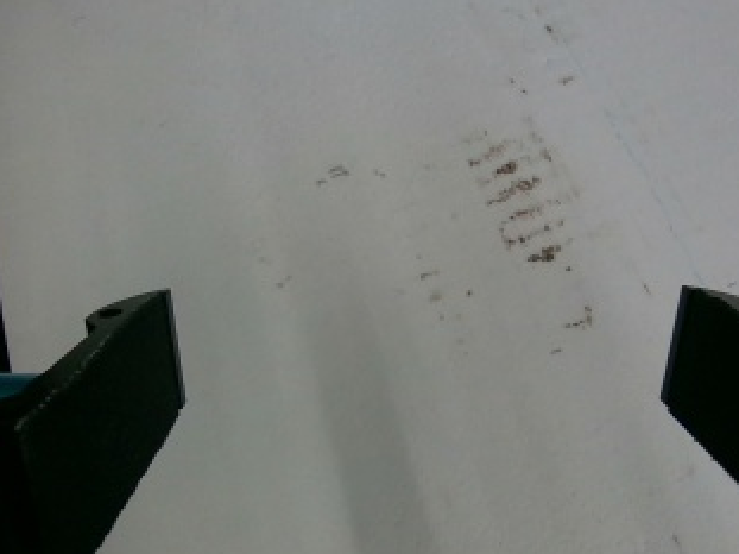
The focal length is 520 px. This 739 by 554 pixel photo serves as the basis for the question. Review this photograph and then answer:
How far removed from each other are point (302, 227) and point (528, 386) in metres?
0.12

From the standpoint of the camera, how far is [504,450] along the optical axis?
0.21 m

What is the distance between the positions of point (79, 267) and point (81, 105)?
86 mm

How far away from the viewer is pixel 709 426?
3.46 inches

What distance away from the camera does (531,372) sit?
0.22 meters

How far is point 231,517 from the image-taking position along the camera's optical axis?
206 mm

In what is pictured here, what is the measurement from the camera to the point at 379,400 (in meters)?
0.22

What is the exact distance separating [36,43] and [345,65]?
16.3cm

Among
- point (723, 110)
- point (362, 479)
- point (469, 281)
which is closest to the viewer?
point (362, 479)

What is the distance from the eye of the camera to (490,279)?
234 millimetres

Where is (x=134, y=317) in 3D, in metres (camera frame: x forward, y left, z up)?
(0.085, 0.039, -0.007)

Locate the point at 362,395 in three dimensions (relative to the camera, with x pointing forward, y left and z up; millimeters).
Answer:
(220, 3, -50)

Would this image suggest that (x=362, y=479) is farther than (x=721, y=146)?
No

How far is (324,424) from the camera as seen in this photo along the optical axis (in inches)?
8.52

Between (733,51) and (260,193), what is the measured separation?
25.5 centimetres

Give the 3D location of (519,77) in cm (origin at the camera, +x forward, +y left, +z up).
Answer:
(26.2, -7.6, 10.2)

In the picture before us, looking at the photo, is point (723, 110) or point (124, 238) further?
point (723, 110)

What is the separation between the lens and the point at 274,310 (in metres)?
0.23

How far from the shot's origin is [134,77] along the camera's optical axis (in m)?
0.26

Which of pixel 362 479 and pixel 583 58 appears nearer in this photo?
pixel 362 479

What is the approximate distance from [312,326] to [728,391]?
166 millimetres

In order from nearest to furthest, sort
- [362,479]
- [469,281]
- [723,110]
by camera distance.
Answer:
[362,479], [469,281], [723,110]

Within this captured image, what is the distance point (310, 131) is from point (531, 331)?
0.461 ft
